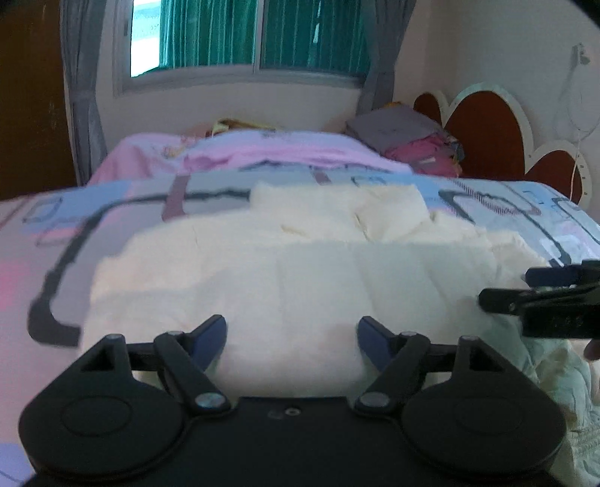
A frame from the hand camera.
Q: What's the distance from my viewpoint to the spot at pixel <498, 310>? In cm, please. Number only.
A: 15.7
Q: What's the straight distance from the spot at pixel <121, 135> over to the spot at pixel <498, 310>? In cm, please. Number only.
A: 183.5
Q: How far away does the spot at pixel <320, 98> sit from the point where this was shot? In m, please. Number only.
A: 1.595
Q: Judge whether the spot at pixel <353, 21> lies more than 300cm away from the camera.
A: No.
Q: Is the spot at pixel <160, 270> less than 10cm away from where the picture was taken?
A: No.
